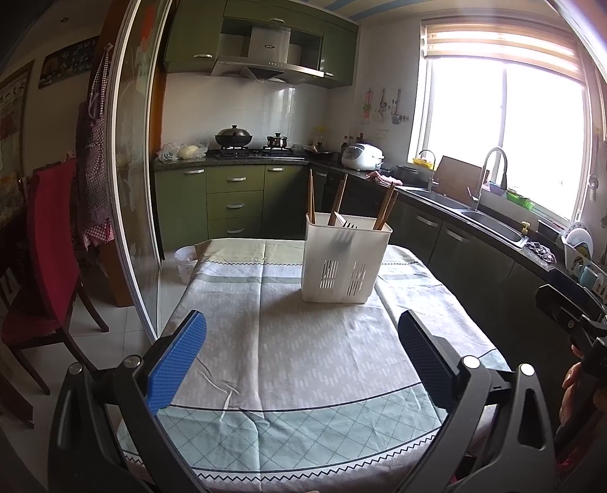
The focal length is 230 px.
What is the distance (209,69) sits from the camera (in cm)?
147.6

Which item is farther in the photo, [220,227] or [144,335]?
[220,227]

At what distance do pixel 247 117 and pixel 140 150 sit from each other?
49.97 inches

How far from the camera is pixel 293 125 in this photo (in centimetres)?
223.2

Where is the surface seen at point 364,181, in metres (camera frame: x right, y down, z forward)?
(0.389, -0.420, 1.377)

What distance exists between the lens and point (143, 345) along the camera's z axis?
3.205 feet

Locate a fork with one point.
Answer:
(347,225)

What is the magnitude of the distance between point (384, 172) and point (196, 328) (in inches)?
69.21

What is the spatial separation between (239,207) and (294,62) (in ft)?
5.428

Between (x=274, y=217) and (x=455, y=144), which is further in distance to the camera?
(x=274, y=217)

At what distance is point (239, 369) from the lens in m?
0.286

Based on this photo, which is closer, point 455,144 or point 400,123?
point 455,144

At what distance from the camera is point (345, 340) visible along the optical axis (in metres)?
0.354

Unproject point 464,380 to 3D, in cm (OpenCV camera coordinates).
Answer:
(5.6, 4.6, 5.6)

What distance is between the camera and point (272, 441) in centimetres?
19.7

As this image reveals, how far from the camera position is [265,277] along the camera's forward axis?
49.0 cm

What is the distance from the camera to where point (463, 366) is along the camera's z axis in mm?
61

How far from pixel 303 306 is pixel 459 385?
1.228ft
